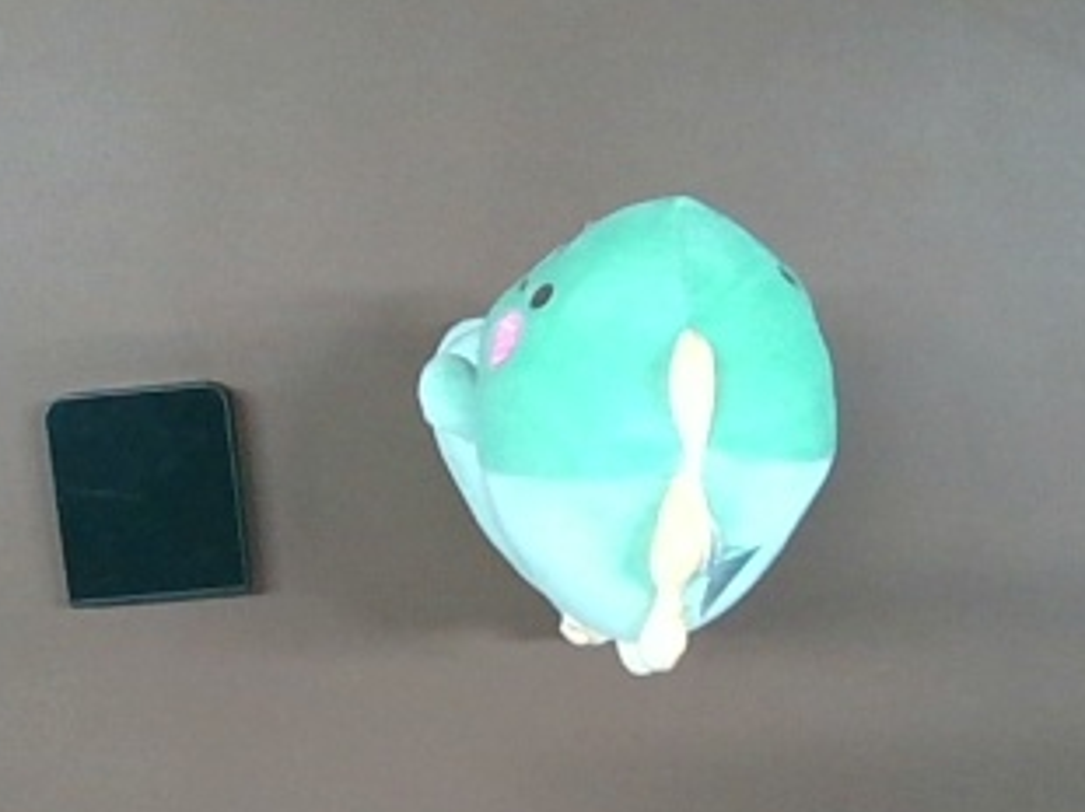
Q: Seen from the reverse side of a transparent slide of this photo, which side of the black phone is the plush dinosaur on: right or left?
A: right
B: left
A: B
Q: If a scanner moves across this frame left to right, which of the plush dinosaur or the black phone gets scanned earlier?
A: the plush dinosaur
B: the black phone
A: B
Q: Making a collage where they overlap and the real depth order is kept, which of the plush dinosaur or the black phone goes behind?
A: the plush dinosaur
B: the black phone
A: B
Q: Relative to the black phone, does the plush dinosaur belong to the background or the foreground of the shot?
A: the background
B: the foreground
A: B
